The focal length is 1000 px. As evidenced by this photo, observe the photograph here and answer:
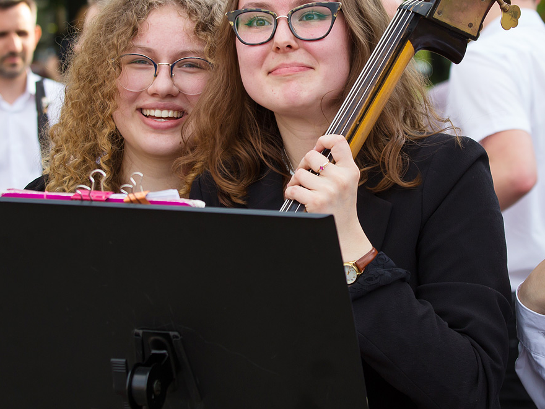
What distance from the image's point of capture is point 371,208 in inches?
74.0

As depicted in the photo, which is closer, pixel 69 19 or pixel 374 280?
pixel 374 280

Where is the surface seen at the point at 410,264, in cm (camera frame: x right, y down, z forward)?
(26, 11, 186)

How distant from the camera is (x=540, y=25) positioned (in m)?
3.79

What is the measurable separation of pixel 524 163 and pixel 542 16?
8.95m

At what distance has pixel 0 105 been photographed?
5.05m

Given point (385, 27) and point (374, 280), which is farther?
point (385, 27)

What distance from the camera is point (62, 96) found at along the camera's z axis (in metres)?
3.12

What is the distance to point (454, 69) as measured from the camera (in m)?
3.46

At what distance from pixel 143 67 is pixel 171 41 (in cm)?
9

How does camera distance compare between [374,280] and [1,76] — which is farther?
[1,76]

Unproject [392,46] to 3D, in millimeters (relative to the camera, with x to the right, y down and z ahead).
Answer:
(220, -290, 1824)

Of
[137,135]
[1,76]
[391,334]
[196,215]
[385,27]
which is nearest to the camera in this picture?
[196,215]

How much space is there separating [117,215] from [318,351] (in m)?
0.33

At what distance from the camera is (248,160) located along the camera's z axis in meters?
2.14

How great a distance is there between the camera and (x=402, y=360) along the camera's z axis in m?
1.64

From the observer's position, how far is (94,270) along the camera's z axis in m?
1.44

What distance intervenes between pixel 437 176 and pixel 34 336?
79 centimetres

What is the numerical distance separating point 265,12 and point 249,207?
40cm

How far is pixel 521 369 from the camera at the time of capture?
6.93 ft

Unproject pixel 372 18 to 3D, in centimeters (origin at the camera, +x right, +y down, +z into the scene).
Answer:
(20, -38, 203)

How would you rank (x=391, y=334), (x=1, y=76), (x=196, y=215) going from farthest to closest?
(x=1, y=76)
(x=391, y=334)
(x=196, y=215)

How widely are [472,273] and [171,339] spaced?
618 millimetres
